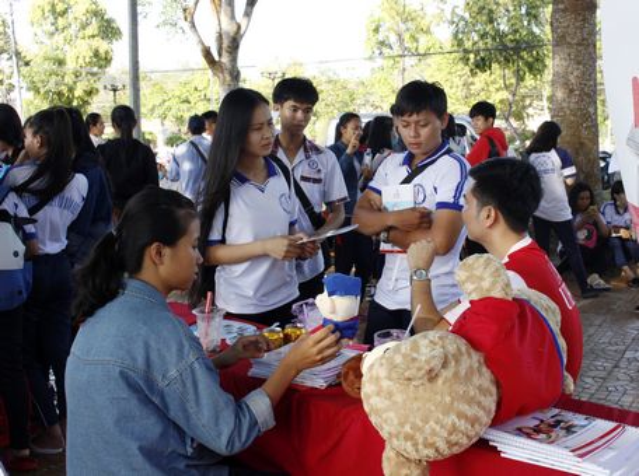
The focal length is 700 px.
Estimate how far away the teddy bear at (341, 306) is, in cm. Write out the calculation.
Edge pixels: (340, 273), (340, 337)
Physical size ≈ 19.7 cm
Size in the image = 337 - 273 = 64 px
Distance = focal length · physical size / size in the image = 700 · 19.7 / 64 = 215.5 cm
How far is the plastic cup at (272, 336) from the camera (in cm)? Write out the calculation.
Edge pixels: (272, 326), (272, 349)
Physical size ≈ 7.8 cm
Size in the image = 349 - 326 = 23 px
Distance = focal length · physical size / size in the image = 700 · 7.8 / 23 = 237.4 cm
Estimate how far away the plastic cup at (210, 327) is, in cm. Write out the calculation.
Edge pixels: (212, 307), (212, 352)
Physical size ≈ 15.0 cm
Size in the image = 352 - 307 = 45 px
Distance = focal length · physical size / size in the image = 700 · 15.0 / 45 = 233.3 cm
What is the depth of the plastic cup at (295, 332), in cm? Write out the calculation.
Edge pixels: (283, 331), (306, 331)
Physical size ≈ 7.8 cm
Size in the image = 306 - 283 = 23 px
Distance = focal length · physical size / size in the image = 700 · 7.8 / 23 = 237.4 cm
